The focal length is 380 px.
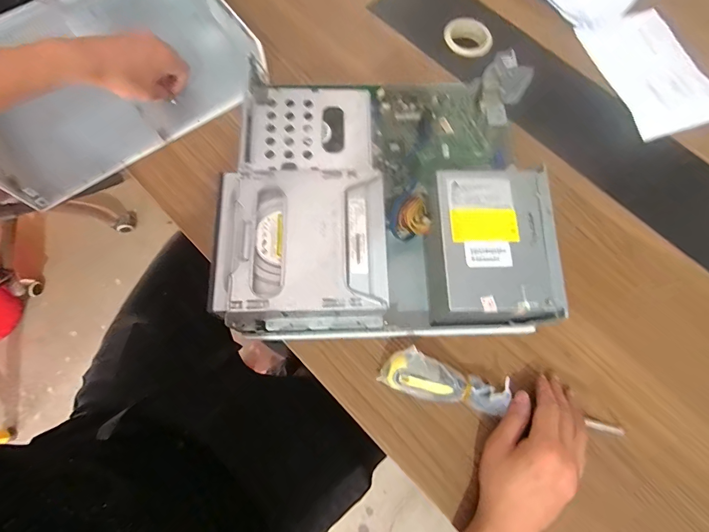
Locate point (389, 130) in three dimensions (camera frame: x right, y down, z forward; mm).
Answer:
(45, -176, 491)

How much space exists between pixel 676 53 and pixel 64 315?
1492 millimetres

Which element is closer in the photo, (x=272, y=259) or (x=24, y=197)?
(x=272, y=259)

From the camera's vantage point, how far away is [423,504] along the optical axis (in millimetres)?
969

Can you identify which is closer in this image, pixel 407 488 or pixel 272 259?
pixel 272 259

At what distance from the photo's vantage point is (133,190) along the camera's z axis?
1.113 metres

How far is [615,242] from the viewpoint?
1.541ft

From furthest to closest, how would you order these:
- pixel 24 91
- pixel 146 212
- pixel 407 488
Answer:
pixel 146 212 > pixel 407 488 > pixel 24 91

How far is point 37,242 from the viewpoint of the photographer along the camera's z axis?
3.468 feet

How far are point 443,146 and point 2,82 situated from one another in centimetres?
45.0

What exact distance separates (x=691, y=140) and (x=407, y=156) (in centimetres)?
40.7

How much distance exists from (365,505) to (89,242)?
1.060 metres

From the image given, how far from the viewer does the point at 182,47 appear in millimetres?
567

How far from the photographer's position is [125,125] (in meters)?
0.535

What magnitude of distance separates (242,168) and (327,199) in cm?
9.2

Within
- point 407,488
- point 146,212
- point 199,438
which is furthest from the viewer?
point 146,212

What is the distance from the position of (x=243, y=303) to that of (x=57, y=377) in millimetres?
1056

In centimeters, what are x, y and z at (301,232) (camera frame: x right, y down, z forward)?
(-5.1, -3.2, 36.2)

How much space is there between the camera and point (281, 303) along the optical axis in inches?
13.50

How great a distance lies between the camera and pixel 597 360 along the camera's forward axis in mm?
423

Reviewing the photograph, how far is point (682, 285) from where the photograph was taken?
438mm

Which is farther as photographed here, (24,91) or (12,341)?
(12,341)

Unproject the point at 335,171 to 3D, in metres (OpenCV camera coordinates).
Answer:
(-0.019, -0.097, 0.387)
